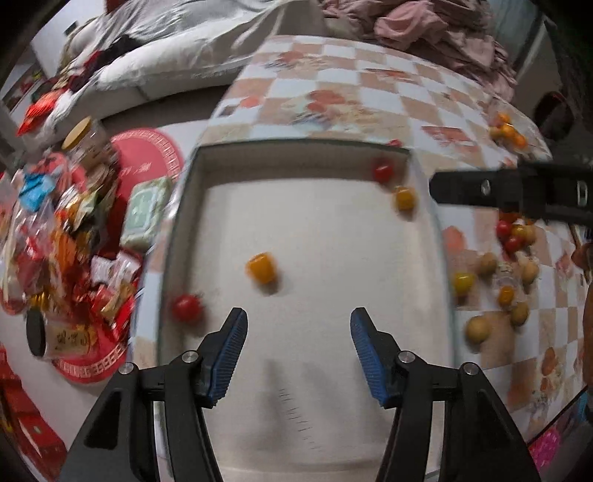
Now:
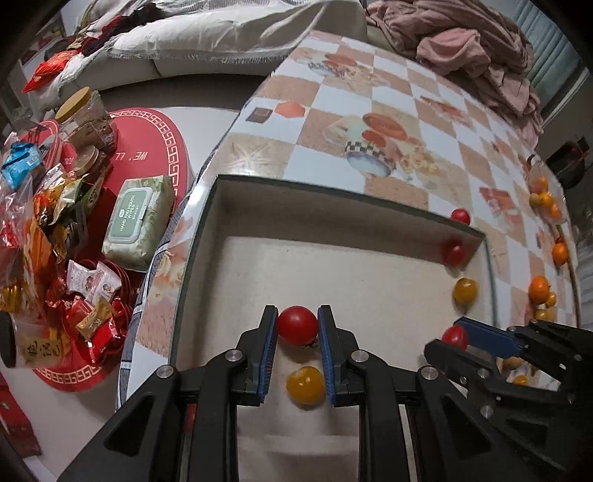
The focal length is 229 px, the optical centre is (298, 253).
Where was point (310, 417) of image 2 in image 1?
[273, 303]
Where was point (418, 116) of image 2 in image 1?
[360, 84]
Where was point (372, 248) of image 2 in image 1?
[313, 177]
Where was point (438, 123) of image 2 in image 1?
[380, 86]
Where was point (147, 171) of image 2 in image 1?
[152, 177]
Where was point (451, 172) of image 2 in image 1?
[390, 119]
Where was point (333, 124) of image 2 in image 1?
[284, 104]
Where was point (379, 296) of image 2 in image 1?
[321, 207]
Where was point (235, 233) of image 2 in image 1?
[213, 185]
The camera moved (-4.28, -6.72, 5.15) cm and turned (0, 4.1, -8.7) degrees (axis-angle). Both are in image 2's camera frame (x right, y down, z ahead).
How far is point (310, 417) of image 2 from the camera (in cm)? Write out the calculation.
In image 1: (273, 303)
Lens distortion: too large to triangulate
Estimated depth ~ 11.4 cm
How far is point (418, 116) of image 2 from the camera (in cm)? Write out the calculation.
In image 1: (360, 84)
Lens distortion: too large to triangulate
Estimated depth ~ 23.0 cm
